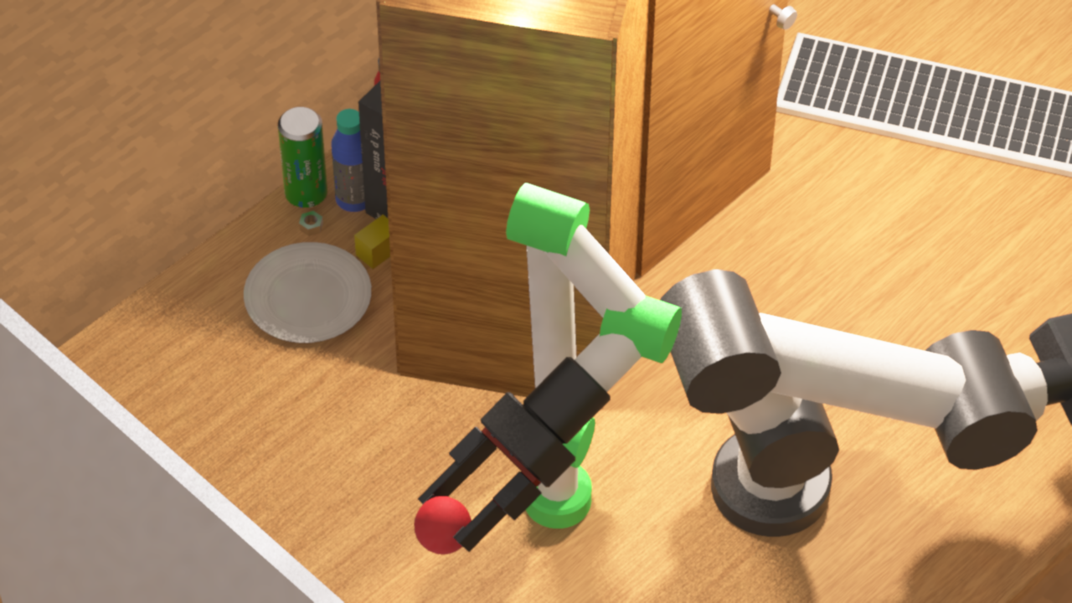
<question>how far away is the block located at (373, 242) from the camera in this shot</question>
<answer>11.3 feet.</answer>
